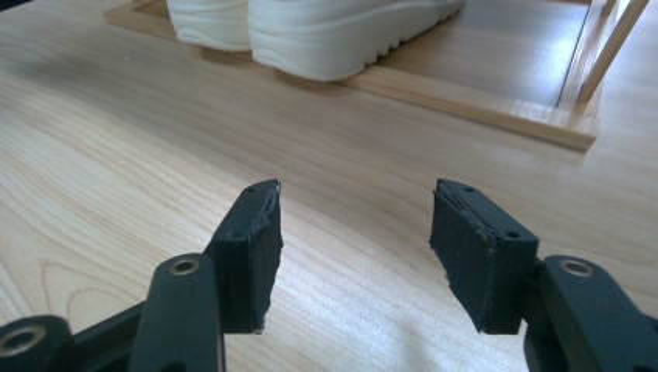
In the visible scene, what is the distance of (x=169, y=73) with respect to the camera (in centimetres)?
28.3

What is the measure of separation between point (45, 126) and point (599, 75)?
365 mm

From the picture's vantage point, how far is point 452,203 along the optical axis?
88 millimetres

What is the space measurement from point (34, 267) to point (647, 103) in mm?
359

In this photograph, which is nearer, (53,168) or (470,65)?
(53,168)

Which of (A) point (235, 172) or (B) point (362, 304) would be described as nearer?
(B) point (362, 304)

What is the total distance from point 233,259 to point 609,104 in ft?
0.83

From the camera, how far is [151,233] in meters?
0.17

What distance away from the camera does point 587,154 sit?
0.18 metres

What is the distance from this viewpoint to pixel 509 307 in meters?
0.07

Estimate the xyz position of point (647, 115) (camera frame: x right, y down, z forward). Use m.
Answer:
(0.193, -0.042, 0.202)

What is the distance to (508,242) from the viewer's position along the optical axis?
68 mm

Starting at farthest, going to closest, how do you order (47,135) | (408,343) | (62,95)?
1. (62,95)
2. (47,135)
3. (408,343)

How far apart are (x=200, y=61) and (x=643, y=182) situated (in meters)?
0.32

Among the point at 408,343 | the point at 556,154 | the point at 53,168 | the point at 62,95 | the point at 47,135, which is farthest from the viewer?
the point at 62,95

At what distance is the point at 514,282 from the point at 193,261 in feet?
0.22

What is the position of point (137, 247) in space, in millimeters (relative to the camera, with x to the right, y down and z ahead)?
(-95, 31, 167)

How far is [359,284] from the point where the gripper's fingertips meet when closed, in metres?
0.05

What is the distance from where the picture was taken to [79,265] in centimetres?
16.2

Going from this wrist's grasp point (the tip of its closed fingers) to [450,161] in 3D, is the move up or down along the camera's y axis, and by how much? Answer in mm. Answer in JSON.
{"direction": "up", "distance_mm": 20}

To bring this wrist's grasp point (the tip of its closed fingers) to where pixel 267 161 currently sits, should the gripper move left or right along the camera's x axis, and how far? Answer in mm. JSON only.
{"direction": "left", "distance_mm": 45}

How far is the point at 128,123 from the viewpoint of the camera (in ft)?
0.79

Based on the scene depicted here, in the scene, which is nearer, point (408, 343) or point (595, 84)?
point (408, 343)

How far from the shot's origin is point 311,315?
0.451 ft

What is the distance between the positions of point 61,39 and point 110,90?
0.15m

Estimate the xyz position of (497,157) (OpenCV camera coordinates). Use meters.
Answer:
(0.095, -0.016, 0.189)

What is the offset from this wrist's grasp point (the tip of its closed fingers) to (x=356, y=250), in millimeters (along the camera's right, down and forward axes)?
(4, 23, 44)
